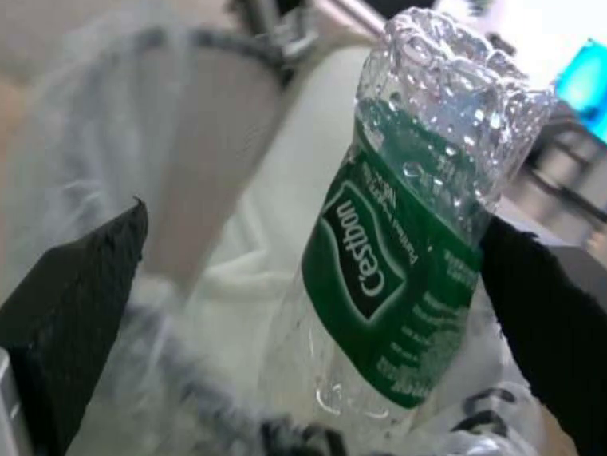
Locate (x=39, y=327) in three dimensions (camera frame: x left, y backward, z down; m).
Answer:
(0.048, -0.067, 0.014)

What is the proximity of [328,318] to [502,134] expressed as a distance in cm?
6.4

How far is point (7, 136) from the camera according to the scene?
0.696 m

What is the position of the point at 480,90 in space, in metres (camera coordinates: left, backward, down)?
(-0.050, -0.113, -0.029)

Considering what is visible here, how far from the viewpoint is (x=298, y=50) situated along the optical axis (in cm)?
24.4

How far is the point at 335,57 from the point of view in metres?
0.245

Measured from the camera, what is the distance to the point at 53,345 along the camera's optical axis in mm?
70

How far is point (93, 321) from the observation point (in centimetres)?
8.6

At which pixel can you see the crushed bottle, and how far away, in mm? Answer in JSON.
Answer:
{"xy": [403, 251], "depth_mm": 114}

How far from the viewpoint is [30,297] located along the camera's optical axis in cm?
7.4

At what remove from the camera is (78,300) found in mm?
80

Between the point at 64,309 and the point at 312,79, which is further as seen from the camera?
the point at 312,79

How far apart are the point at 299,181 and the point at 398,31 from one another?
0.426 feet

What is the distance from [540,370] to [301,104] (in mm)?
174

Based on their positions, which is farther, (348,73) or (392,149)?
(348,73)

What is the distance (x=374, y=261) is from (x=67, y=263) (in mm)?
81

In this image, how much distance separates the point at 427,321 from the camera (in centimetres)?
11.6
